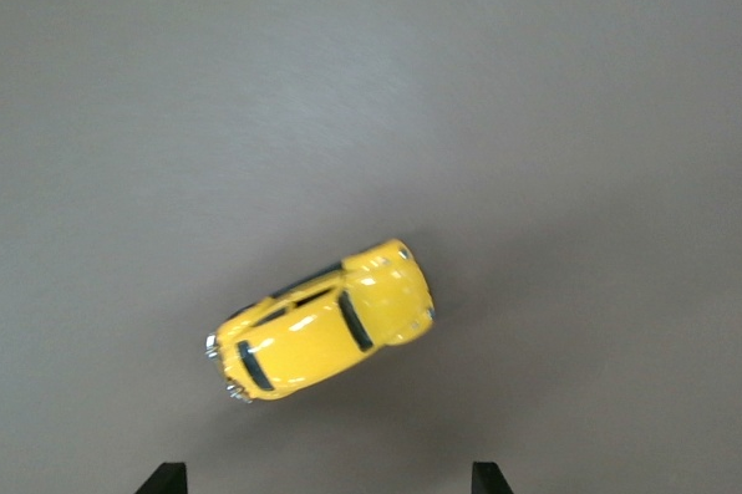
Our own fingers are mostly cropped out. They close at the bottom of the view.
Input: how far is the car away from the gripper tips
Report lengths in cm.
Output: 6.5 centimeters
